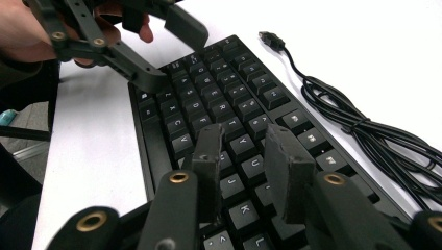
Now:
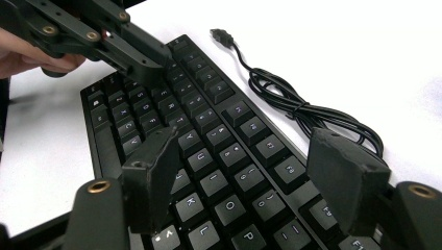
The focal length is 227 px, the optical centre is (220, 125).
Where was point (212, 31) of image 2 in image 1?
[261, 34]
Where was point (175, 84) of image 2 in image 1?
[226, 85]
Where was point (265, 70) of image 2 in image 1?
[319, 79]
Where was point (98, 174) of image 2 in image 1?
[146, 168]
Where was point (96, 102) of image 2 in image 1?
[144, 95]
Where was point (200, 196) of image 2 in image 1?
[255, 204]
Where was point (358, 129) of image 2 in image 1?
[427, 153]
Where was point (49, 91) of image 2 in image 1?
[96, 79]
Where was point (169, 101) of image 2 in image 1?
[220, 102]
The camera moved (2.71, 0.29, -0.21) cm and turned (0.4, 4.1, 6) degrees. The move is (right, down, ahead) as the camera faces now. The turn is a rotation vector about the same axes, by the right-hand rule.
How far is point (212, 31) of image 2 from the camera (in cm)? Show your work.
Same point in image 1: (261, 34)
Lens distortion: small
With the camera's turn undone = (261, 34) rotated by (-0.4, -4.1, -6) degrees = (235, 34)
Parallax in x = 235 - 212 = 23 px
Pixels from centre = 235 - 220 = 15 px
Depth = (focal length * move right - pixels from centre * move ahead) / parallax = (227 * 2.71 - 15 * (-0.21)) / 23 = (615.17 - (-3.15)) / 23 = 618.32 / 23 = 26.9 cm
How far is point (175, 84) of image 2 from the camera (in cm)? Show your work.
Same point in image 1: (226, 85)
Lens distortion: small
With the camera's turn undone = (226, 85) rotated by (-0.4, -4.1, -6) degrees = (206, 87)
Parallax in x = 206 - 175 = 31 px
Pixels from centre = 206 - 220 = -14 px
Depth = (focal length * move right - pixels from centre * move ahead) / parallax = (227 * 2.71 - (-14) * (-0.21)) / 31 = (615.17 - 2.94) / 31 = 612.23 / 31 = 19.7 cm
